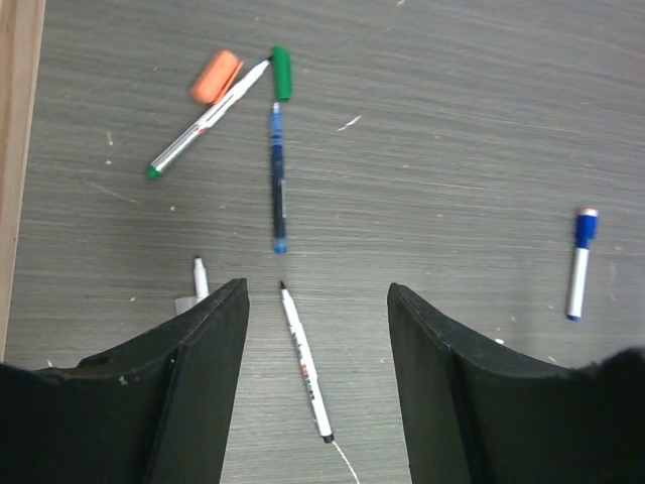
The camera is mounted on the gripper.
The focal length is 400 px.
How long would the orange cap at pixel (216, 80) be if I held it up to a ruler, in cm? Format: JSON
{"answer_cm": 4.4}
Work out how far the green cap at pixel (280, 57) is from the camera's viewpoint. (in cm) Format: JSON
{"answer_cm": 31.1}
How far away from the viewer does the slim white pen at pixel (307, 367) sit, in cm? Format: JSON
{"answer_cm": 31.3}
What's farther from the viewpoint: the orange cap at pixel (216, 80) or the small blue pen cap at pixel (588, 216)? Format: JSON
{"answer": "small blue pen cap"}
